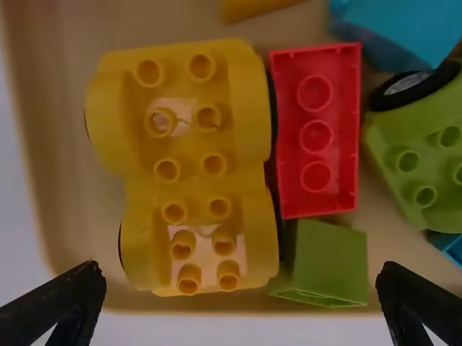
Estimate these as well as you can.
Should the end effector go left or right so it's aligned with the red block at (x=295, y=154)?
Right.
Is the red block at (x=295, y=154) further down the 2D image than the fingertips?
No.
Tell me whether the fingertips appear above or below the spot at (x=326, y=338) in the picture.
Above.
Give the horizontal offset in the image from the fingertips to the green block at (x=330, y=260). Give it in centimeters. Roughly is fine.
Right: 4 cm.
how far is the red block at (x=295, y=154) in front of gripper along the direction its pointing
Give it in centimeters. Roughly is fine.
3 cm.
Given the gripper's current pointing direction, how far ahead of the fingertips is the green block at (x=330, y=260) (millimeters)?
17 mm.
